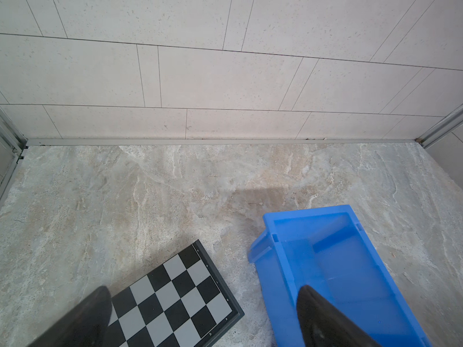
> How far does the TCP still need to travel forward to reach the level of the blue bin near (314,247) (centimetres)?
21.6cm
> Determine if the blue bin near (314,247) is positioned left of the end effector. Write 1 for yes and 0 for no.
0
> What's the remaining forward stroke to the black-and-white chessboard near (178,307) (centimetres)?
10.1cm
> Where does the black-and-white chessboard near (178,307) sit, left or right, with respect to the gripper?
left
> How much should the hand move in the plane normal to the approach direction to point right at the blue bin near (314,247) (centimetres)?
right 20.7cm / down 19.6cm
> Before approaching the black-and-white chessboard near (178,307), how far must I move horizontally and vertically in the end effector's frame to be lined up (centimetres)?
left 3.9cm / down 18.3cm
